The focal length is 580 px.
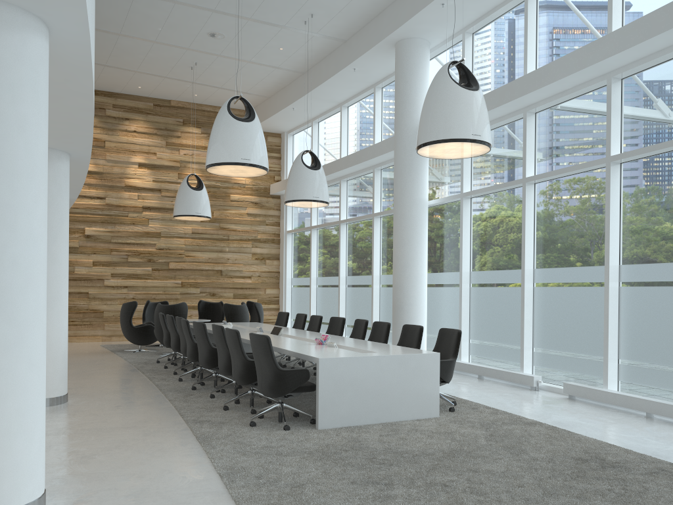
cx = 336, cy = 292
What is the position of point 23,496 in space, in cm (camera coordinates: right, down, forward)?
(-190, 124, 354)

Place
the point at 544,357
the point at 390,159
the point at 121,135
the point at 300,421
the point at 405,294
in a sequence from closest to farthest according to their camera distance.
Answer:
the point at 300,421
the point at 544,357
the point at 405,294
the point at 390,159
the point at 121,135

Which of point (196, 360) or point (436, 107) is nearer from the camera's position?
point (436, 107)

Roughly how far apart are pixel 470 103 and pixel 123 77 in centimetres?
1108

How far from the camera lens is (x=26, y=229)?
3.54 m

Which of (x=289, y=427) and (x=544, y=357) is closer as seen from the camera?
(x=289, y=427)

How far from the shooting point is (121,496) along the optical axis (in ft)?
13.1

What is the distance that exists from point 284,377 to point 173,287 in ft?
36.8

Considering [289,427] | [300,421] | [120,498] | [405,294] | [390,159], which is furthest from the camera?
[390,159]

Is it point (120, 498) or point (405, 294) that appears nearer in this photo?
point (120, 498)

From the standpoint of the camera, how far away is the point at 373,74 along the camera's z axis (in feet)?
41.7

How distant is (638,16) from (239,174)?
560 cm

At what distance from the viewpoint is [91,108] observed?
17.9ft

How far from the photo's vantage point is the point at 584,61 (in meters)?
7.43

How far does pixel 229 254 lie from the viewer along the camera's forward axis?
1697 centimetres

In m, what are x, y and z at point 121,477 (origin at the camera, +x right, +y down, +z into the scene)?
(-1.62, 1.39, 4.39)

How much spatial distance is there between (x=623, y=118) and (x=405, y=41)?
15.7 ft

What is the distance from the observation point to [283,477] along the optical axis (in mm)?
4416

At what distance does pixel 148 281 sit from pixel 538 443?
505 inches

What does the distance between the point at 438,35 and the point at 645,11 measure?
418 centimetres

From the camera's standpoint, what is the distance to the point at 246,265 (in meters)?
17.2

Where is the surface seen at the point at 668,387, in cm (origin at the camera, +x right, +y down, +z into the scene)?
(392, 112, 690)

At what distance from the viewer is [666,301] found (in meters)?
6.93
